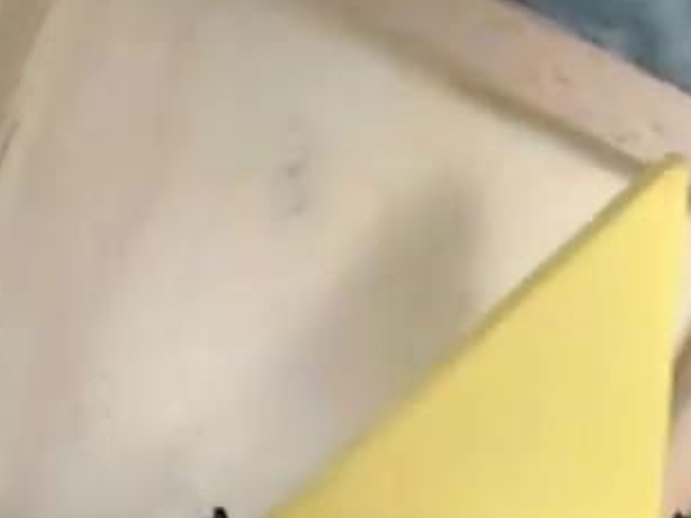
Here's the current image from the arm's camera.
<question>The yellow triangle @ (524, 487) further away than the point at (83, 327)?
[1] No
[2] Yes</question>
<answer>1</answer>
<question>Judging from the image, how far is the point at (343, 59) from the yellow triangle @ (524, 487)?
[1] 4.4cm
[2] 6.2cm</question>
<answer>2</answer>
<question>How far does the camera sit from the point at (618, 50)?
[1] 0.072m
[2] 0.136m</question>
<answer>2</answer>
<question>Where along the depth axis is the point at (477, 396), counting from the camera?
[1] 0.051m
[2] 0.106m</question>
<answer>2</answer>
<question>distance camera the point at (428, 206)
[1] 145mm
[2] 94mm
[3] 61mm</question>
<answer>1</answer>
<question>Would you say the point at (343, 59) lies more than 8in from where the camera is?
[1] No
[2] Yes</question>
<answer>1</answer>
